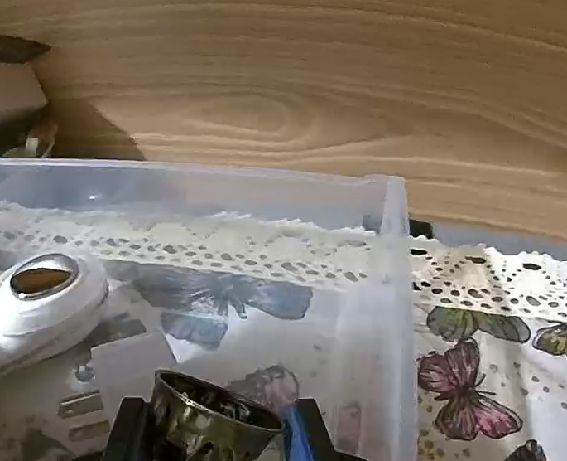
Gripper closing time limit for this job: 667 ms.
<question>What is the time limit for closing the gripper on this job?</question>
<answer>667 ms</answer>
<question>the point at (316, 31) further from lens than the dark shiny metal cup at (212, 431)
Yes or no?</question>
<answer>Yes.</answer>
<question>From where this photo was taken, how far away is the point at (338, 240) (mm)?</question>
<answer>Around 264 millimeters.</answer>
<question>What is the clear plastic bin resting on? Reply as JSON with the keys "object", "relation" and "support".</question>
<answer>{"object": "clear plastic bin", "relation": "on", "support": "butterfly-print cloth"}</answer>
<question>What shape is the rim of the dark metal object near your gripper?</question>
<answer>Its rim is round, and looks oval from this angle.</answer>
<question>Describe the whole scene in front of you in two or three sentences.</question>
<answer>A clear plastic bin stands on a pale cloth printed with butterflies and edged with lace, in front of a wood-grain panel. A rounded white object with a shiny metallic oval on it is at the left, and a dark, shiny metal cup-like object is near your gripper at the bottom.</answer>
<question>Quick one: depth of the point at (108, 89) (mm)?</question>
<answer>Around 315 millimeters.</answer>
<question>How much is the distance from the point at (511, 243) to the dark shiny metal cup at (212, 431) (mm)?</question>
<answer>Around 220 millimeters.</answer>
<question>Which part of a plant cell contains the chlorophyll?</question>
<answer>The chloroplasts</answer>
